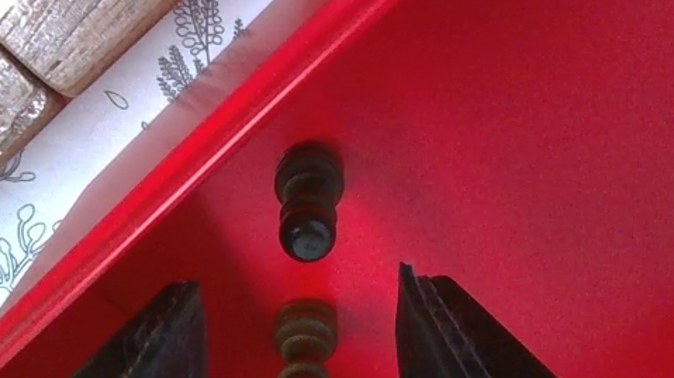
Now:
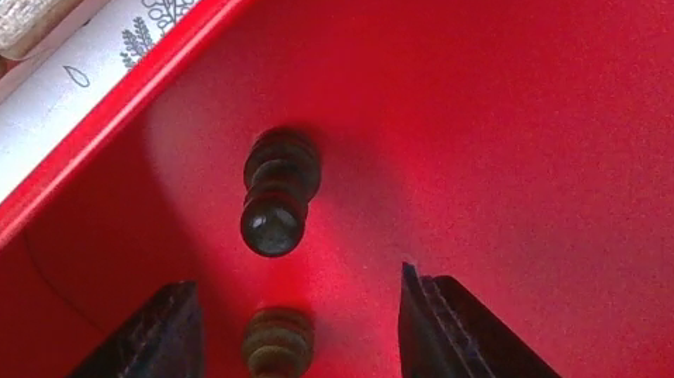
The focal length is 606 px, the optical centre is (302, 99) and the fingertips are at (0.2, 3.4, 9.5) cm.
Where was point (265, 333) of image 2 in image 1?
[294, 323]
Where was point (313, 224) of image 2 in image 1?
[340, 226]
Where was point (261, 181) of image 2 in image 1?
[293, 196]
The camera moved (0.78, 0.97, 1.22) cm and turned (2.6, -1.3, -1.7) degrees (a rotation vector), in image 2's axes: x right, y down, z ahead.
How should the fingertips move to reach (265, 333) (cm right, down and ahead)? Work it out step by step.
Same point in image 1: (294, 323)
Lens distortion: small
Without the rotation = (294, 323) rotated by (-2.6, 1.3, 1.7) degrees = (301, 355)
Parallax in x = 301 − 265 = 36 px
Pixels from centre = 301 − 302 = -1 px
Depth = (focal length × move right − pixels from centre × move ahead) ÷ parallax = (606 × 0.78 − (-1) × 1.22) ÷ 36 = (472.68 − (-1.22)) ÷ 36 = 473.9 ÷ 36 = 13.2 cm
Right of the camera = (x − centre x) × depth ÷ focal length = (265 − 302) × 13.2 ÷ 606 = -0.8 cm
Down from the camera = (y − centre y) × depth ÷ focal length = (333 − 99) × 13.2 ÷ 606 = 5.1 cm
From the fingertips = (right, down, depth) − fingertips = (-0.8, 5.1, 13.2) − (0.2, 3.4, 9.5) = (-1.0, 1.7, 3.7) cm
If I closed now, would that point be between the fingertips? no
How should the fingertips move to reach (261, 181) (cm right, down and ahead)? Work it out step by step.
Same point in image 1: (293, 196)
Lens distortion: small
Without the rotation = (293, 196) rotated by (-2.6, 1.3, 1.7) degrees = (303, 224)
Parallax in y = 224 − 181 = 43 px
Pixels from centre = 224 − 99 = 125 px
Depth = (focal length × move down − pixels from centre × move ahead) ÷ parallax = (606 × 0.97 − 125 × 1.22) ÷ 43 = (587.82 − 152.5) ÷ 43 = 435.32 ÷ 43 = 10.1 cm
Right of the camera = (x − centre x) × depth ÷ focal length = (261 − 302) × 10.1 ÷ 606 = -0.7 cm
Down from the camera = (y − centre y) × depth ÷ focal length = (181 − 99) × 10.1 ÷ 606 = 1.4 cm
From the fingertips = (right, down, depth) − fingertips = (-0.7, 1.4, 10.1) − (0.2, 3.4, 9.5) = (-0.9, -2.0, 0.6) cm
If I closed now, would that point be between the fingertips? maybe
